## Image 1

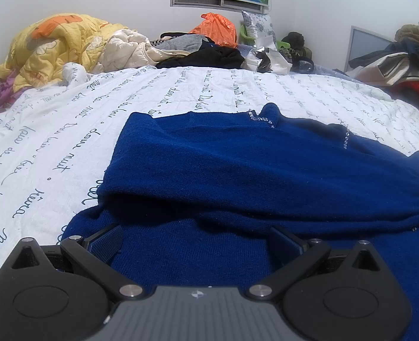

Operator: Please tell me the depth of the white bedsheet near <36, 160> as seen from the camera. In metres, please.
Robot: Roughly 0.212 metres from the viewpoint.
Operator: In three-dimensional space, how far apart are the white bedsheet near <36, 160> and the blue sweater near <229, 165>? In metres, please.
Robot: approx 0.232 metres
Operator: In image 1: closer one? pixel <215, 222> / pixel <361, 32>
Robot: Pixel <215, 222>, it seems.
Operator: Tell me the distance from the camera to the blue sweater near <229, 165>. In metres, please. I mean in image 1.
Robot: I'd say 0.170 metres.
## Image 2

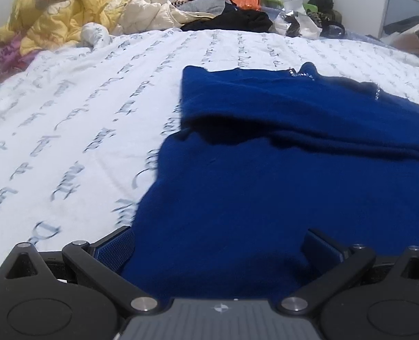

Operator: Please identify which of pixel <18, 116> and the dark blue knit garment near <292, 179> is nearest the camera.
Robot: The dark blue knit garment near <292, 179>, I think.
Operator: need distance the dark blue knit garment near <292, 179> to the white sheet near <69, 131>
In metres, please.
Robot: Roughly 0.229 metres.
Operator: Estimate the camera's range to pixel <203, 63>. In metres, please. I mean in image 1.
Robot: 0.656 metres.
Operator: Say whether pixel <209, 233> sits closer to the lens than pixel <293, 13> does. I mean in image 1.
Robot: yes
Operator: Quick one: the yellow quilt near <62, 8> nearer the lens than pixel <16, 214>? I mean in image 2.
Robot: no
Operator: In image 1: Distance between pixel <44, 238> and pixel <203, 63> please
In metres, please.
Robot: Just about 0.669 metres.
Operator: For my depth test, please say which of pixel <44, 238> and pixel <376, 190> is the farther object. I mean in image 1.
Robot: Probably pixel <376, 190>.
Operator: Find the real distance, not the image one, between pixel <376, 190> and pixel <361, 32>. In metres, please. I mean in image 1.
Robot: 2.462 metres
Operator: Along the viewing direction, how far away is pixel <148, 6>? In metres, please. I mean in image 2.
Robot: Looks like 0.642 metres.
